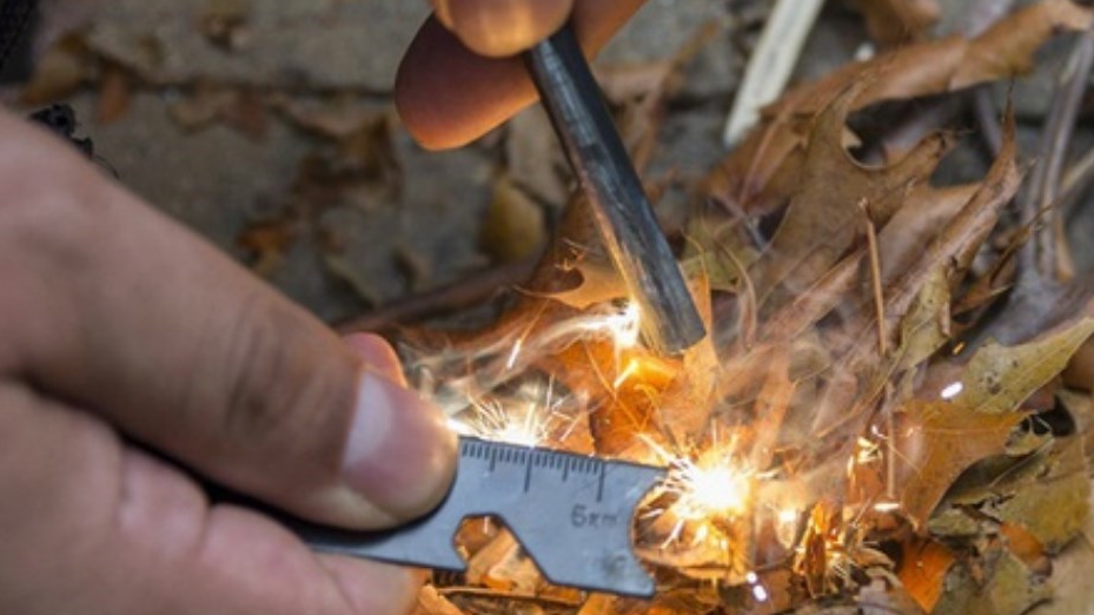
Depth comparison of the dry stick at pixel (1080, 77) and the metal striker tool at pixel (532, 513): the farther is the dry stick.
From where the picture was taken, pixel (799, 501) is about 417 millimeters away.
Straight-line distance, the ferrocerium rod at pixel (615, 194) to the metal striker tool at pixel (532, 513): 56 millimeters.
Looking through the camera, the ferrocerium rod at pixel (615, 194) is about 417 millimeters away.
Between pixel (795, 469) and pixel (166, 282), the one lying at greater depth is pixel (795, 469).
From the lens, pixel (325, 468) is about 381 millimeters away.
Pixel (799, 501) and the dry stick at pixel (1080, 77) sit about 132 millimeters from each other.
